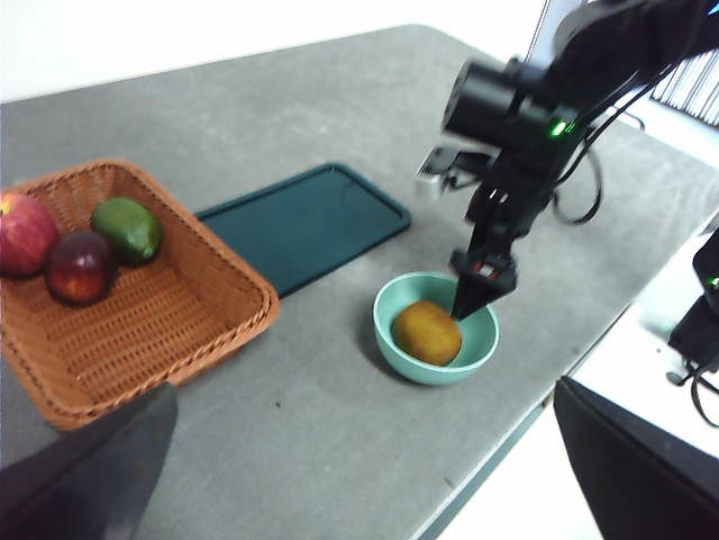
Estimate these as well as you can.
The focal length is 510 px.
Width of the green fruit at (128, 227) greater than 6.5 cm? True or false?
False
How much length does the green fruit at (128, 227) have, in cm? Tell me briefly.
Best guess, 7.4 cm.
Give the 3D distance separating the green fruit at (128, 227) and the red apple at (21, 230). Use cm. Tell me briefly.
8.6 cm
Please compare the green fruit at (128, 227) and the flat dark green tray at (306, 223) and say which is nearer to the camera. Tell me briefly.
The green fruit, by the look of it.
